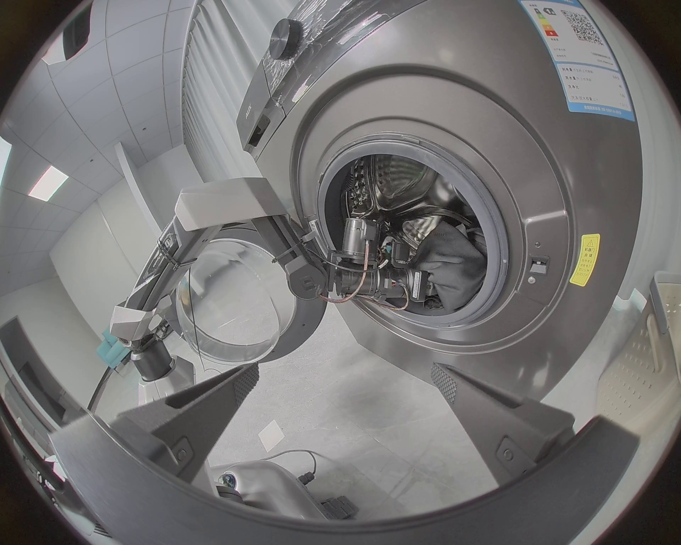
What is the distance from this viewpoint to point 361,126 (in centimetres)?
17.7

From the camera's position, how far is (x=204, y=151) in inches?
77.37

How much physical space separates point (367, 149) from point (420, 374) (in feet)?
1.838

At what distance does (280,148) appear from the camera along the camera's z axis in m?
0.286

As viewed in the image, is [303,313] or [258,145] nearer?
[258,145]

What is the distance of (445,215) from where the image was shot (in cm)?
44.5

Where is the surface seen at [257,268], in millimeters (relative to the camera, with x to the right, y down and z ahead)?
(-181, -10, 382)

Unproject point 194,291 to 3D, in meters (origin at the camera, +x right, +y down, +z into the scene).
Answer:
(-0.343, 0.044, 0.361)

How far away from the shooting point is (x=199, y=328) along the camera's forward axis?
0.391m

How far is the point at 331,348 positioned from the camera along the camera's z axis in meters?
0.762

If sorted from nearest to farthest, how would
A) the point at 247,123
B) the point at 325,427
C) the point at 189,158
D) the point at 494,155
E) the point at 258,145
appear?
1. the point at 494,155
2. the point at 247,123
3. the point at 258,145
4. the point at 325,427
5. the point at 189,158

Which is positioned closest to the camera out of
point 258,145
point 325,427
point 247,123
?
point 247,123

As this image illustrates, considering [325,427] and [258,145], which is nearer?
[258,145]

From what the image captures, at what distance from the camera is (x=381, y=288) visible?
0.962 feet

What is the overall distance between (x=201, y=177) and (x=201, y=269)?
388.8 cm

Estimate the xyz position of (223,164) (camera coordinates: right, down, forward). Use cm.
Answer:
(-139.3, -128.8, 176.6)

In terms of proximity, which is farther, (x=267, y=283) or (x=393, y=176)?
(x=393, y=176)

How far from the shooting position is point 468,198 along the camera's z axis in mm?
148

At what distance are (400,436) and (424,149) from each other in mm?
616

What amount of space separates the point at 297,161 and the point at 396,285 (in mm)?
272

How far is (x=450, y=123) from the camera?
11.7cm

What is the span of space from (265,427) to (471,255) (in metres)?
0.836

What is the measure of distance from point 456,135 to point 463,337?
0.954 ft
